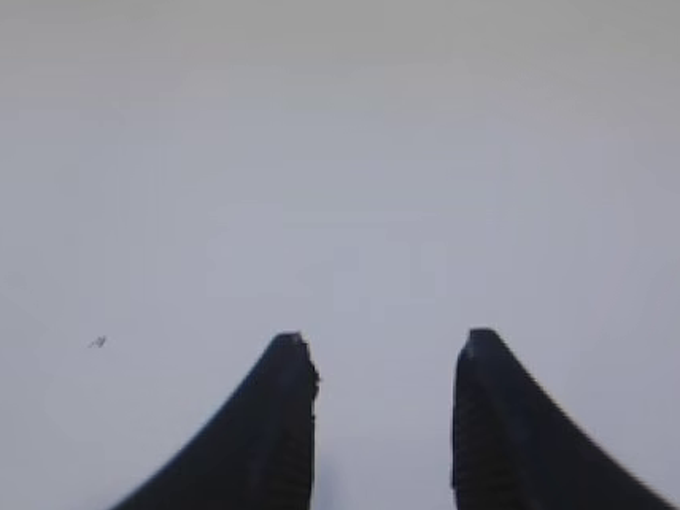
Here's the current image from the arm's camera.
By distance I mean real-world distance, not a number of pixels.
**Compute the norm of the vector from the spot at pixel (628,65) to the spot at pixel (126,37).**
12 in.

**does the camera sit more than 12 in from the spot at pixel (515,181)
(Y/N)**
Y.

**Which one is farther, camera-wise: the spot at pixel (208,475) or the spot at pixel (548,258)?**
The spot at pixel (548,258).

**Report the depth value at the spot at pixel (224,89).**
18 in.

